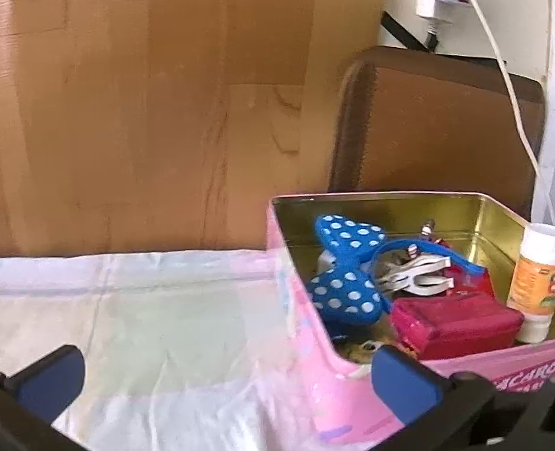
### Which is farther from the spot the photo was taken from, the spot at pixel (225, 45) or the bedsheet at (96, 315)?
The spot at pixel (225, 45).

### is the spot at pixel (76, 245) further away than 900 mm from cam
No.

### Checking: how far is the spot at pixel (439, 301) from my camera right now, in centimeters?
36.2 cm.

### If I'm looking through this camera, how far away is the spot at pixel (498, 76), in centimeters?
55.1 cm.

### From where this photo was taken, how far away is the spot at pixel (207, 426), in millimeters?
279 mm.

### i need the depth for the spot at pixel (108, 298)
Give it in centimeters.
41.7 cm.

